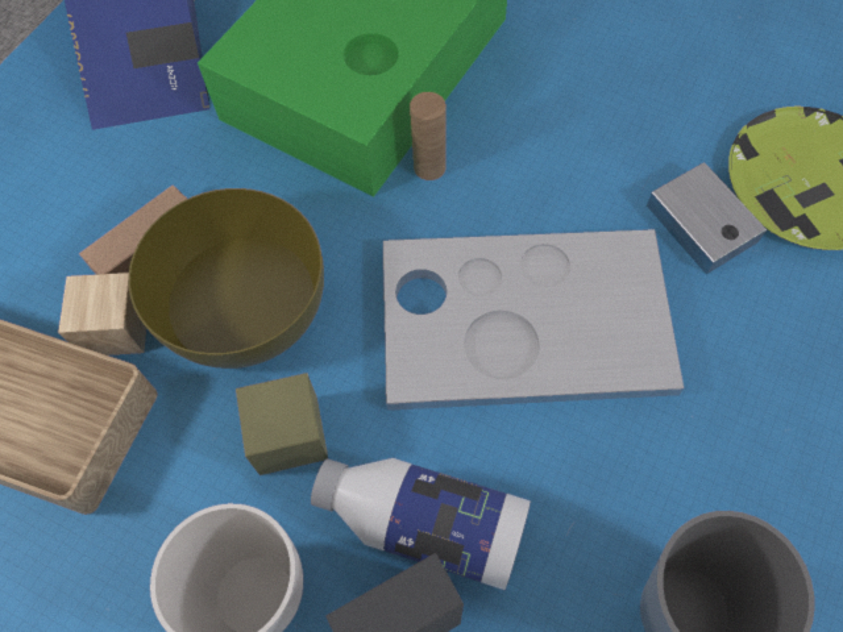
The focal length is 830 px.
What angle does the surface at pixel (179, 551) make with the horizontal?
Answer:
87 deg
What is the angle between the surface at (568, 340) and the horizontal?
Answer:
0 deg
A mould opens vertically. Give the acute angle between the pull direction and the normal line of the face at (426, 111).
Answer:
1 deg
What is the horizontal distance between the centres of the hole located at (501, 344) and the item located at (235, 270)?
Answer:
8 inches
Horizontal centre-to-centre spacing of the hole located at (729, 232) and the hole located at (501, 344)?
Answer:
8 inches
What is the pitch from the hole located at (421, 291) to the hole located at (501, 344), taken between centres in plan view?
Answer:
3 inches
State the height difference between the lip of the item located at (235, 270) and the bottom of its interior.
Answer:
2 inches
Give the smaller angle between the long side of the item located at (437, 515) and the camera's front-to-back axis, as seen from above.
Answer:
68 deg
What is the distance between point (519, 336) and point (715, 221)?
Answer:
7 inches
